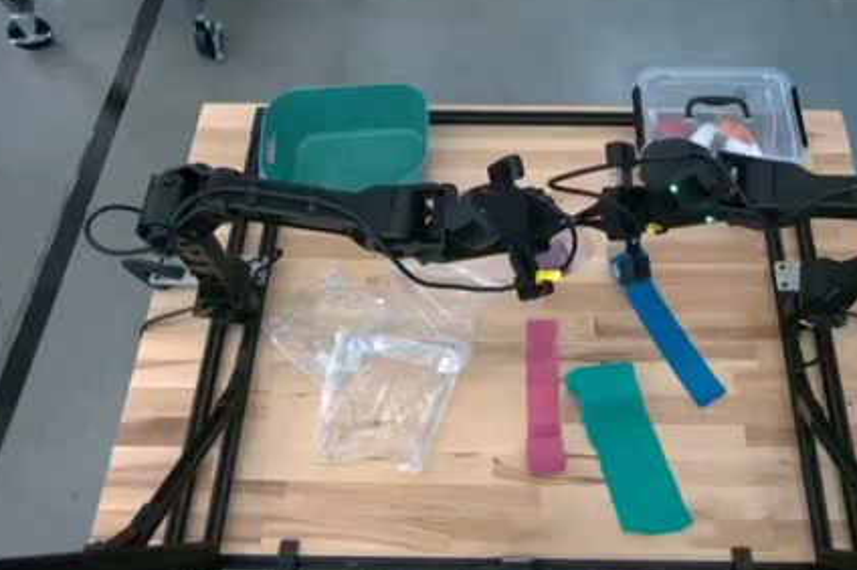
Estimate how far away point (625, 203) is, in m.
0.761
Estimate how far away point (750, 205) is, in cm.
70.9
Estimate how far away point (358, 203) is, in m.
0.697
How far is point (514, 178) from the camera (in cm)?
80.2
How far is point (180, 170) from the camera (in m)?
0.705
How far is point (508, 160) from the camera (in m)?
0.806
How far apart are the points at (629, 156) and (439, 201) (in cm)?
26.5
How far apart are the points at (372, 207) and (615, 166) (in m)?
0.308
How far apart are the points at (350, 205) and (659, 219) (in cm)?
36.3
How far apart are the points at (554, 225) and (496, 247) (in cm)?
7.4
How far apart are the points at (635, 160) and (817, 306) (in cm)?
34.8
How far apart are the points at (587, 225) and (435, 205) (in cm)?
23.6
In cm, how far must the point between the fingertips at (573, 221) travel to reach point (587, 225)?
3.1
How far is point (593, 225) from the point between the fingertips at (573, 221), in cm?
4.0
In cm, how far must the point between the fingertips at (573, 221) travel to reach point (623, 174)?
9.9
